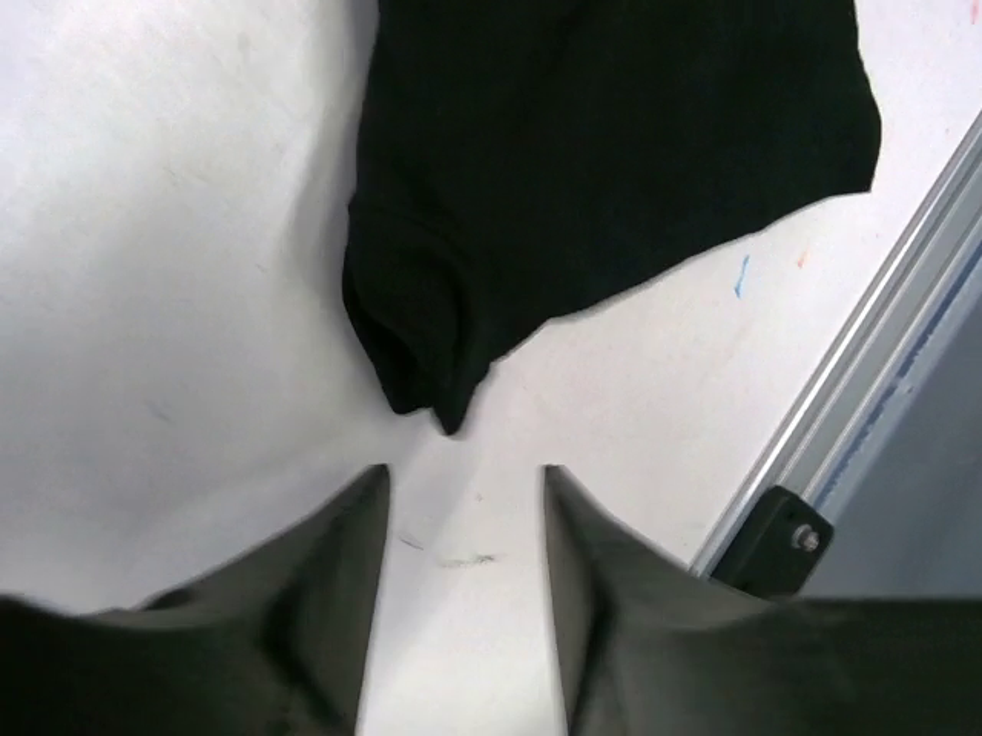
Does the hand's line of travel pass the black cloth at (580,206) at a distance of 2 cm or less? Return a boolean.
False
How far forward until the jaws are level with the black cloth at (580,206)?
Around 65 mm forward.
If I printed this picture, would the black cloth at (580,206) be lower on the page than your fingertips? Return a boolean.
False.
